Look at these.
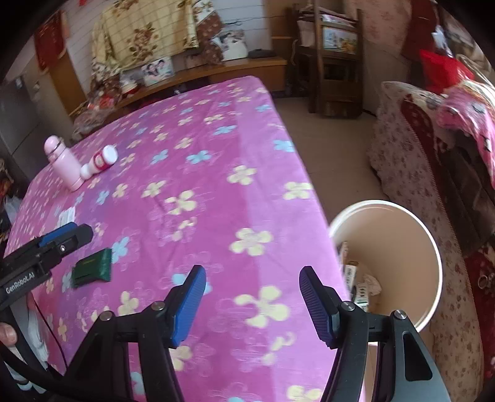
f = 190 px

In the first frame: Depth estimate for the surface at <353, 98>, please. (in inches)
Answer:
39.2
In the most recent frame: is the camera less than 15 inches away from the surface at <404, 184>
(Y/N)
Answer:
N.
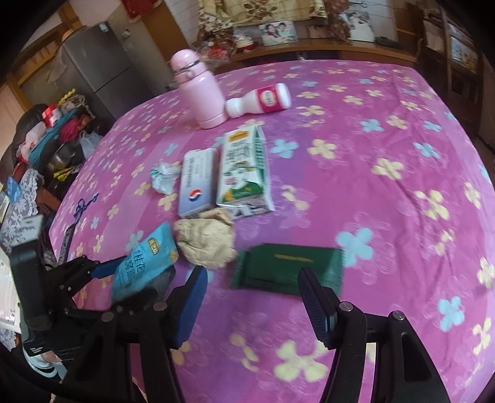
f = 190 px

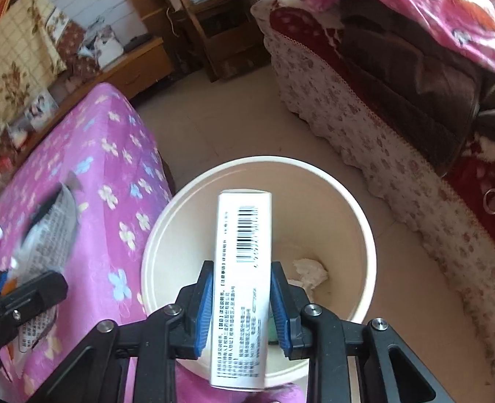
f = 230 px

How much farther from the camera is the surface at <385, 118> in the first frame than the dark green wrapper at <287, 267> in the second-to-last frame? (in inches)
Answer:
16.3
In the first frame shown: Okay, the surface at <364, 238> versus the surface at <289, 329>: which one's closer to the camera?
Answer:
surface at <289, 329>
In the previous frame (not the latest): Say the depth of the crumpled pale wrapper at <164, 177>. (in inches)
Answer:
9.8
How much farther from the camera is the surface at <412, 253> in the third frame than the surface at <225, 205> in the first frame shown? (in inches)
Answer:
9.0
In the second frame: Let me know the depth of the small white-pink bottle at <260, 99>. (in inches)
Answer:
10.6
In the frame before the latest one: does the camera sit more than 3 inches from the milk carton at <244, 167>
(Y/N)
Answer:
Y.
